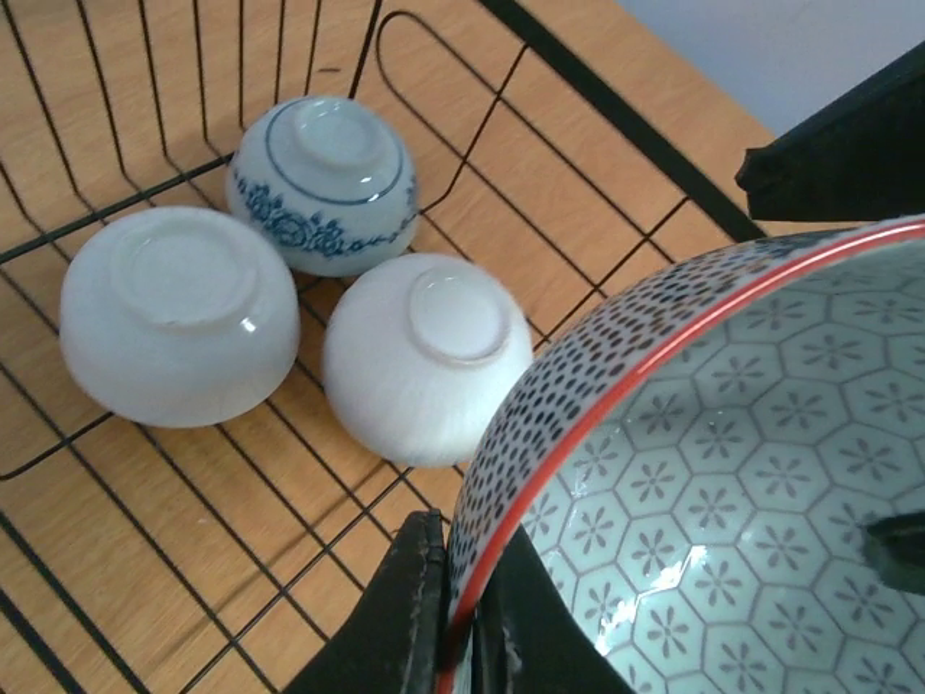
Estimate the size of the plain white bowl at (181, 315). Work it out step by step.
Real size ≈ 10.2 cm
Edge pixels: (179, 207), (179, 427)
Apparent size = 427 - 207 = 220 px
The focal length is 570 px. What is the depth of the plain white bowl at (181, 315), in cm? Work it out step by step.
Depth = focal length * real size / apparent size = 570 * 10.2 / 220 = 26.4 cm
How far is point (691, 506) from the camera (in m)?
0.125
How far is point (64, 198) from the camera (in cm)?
32.1
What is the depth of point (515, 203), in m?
0.443
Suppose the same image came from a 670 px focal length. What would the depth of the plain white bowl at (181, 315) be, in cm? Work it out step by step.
Depth = focal length * real size / apparent size = 670 * 10.2 / 220 = 31.1 cm
